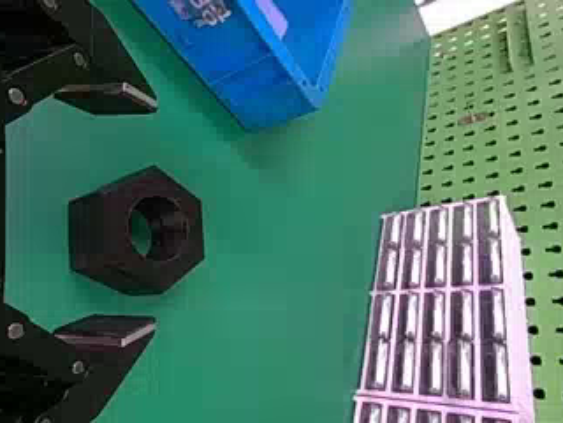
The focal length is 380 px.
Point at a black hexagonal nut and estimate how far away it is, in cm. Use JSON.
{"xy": [139, 274], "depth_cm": 26.6}
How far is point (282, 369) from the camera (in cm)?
44.9
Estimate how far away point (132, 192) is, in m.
0.27
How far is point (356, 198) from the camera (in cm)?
66.6
